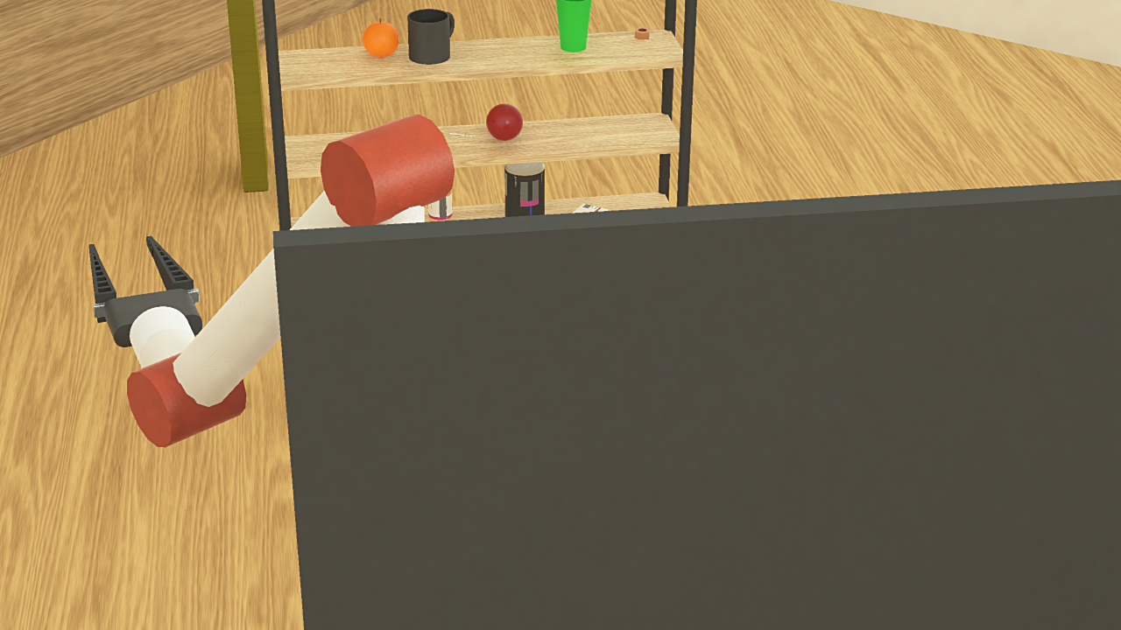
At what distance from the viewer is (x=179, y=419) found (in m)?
1.652

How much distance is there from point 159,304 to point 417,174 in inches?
17.24

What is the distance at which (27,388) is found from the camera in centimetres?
354.7

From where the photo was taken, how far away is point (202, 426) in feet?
5.509

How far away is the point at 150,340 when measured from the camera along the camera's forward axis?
1.729 metres

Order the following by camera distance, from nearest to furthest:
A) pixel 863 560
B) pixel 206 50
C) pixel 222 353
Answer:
pixel 863 560 → pixel 222 353 → pixel 206 50

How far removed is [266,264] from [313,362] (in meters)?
0.525

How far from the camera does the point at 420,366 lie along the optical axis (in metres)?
1.074

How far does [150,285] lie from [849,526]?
293.3cm

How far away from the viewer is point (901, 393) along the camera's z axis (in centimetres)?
113.5

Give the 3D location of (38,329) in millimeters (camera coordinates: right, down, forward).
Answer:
(-1065, 29, 3744)

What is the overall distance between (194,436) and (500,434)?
7.842ft

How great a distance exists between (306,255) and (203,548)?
2170 millimetres

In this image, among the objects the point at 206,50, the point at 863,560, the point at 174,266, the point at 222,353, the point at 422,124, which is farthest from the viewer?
the point at 206,50

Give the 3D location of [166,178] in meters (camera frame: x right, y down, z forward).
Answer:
(-0.937, -0.326, 4.373)

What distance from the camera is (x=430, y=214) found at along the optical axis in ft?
11.115

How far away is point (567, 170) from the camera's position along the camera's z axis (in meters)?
4.425

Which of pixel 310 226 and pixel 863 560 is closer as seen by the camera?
pixel 863 560

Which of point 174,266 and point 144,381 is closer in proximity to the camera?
point 144,381

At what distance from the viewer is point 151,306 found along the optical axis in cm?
180.0

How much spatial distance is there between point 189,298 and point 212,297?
6.818 ft

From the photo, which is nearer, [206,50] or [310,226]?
[310,226]

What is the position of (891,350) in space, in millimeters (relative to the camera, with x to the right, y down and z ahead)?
(202, 22, 1118)
